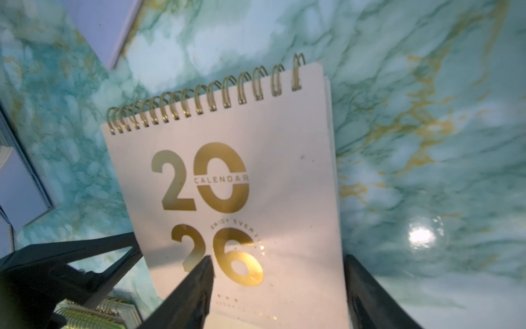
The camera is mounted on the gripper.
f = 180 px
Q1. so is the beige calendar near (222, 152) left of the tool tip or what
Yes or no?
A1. yes

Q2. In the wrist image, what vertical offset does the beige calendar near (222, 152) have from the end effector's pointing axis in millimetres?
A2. 48 mm up

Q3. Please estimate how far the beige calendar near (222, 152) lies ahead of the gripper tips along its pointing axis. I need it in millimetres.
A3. around 27 mm

